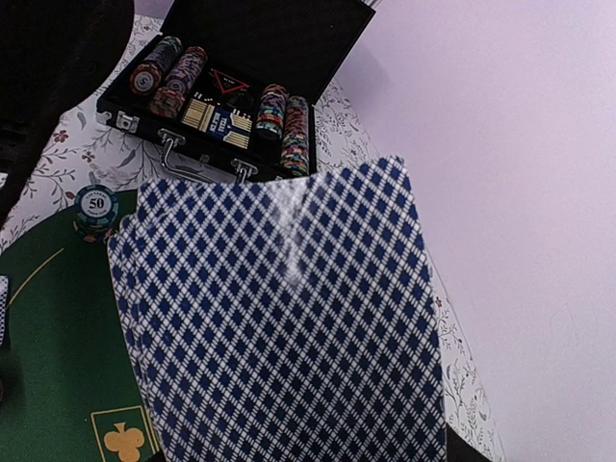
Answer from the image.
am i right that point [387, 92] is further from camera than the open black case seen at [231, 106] yes
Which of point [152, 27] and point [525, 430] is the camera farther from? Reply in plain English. Point [152, 27], it's more distant.
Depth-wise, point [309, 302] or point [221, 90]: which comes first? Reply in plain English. Point [309, 302], I think.
